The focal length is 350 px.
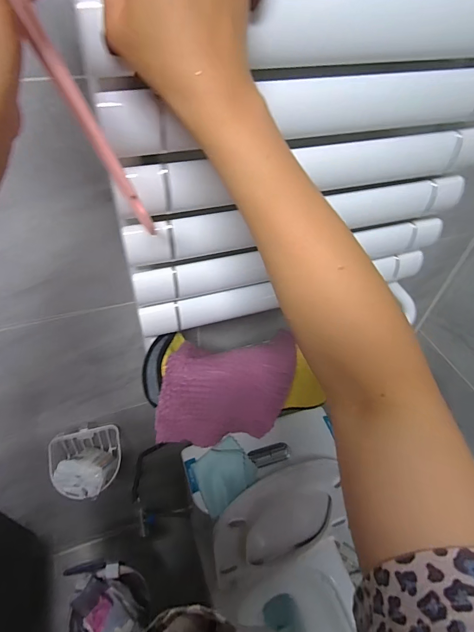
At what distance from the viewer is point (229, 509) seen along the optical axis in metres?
0.722

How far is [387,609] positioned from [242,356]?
29.2 centimetres

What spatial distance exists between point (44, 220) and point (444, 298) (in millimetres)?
860

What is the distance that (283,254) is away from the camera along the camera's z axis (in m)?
0.228

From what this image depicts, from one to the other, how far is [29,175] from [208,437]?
1.285 ft

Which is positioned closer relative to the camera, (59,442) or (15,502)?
(59,442)

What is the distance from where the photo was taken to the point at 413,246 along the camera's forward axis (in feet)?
1.659

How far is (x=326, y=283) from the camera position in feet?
0.746

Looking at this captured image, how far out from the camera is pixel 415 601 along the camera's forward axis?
0.586 feet

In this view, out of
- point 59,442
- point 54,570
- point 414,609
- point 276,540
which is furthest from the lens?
point 54,570

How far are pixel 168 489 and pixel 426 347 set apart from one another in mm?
987

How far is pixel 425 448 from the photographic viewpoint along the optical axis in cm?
21.9

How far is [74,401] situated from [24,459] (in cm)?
19.4

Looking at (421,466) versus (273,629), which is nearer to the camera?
(421,466)

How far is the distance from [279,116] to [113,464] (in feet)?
2.265

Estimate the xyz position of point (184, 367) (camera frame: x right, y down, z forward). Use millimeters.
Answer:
(-67, 64, 442)

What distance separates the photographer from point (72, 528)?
1.154m

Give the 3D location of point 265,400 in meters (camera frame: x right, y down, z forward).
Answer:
(0.037, 0.111, 0.472)

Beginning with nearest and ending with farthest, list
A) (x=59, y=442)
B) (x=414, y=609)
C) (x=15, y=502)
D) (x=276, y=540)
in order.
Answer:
(x=414, y=609) → (x=59, y=442) → (x=15, y=502) → (x=276, y=540)

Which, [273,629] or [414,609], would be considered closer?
[414,609]

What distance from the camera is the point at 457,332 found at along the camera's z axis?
856 mm

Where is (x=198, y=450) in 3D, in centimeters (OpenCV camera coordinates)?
(-9.0, 30.6, 80.8)

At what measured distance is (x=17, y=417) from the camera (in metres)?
0.666
